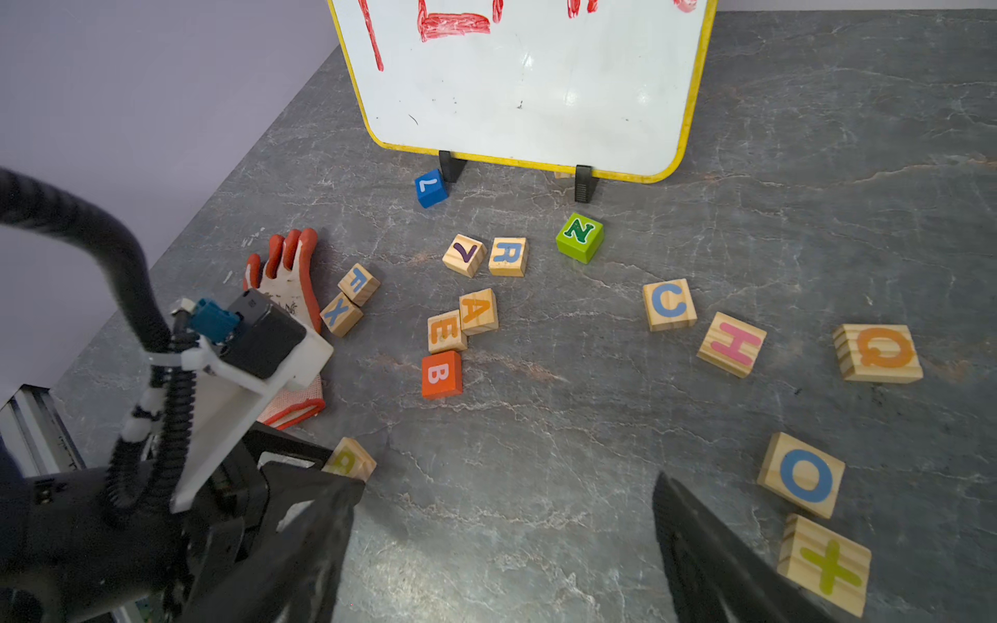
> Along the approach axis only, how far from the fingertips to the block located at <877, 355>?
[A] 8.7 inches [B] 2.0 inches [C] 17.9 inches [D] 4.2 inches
D
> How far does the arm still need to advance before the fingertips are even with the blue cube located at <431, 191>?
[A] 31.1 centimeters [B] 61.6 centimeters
A
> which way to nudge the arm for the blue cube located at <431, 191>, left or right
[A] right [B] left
B
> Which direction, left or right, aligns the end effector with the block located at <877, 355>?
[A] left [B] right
B
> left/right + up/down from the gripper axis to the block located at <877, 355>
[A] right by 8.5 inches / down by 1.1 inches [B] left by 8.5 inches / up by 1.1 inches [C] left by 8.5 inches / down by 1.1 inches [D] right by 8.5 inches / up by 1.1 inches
A
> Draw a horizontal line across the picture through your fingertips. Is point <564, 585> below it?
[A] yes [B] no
A
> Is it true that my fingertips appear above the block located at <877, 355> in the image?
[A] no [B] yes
A
